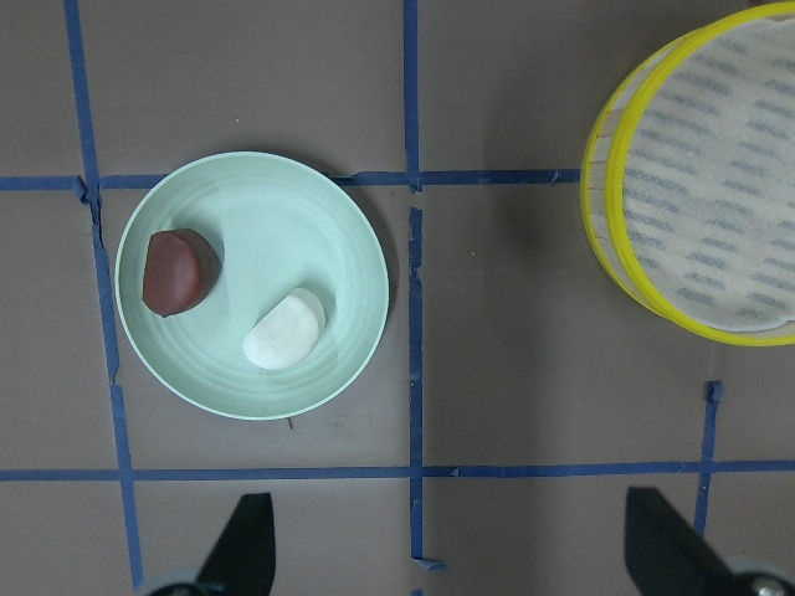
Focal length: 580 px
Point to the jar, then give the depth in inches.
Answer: This photo doesn't show any jar.
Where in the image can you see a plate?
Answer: column 287, row 211
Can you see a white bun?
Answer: yes
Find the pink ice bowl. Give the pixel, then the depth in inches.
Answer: This image doesn't seem to have a pink ice bowl in it.
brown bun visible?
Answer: yes
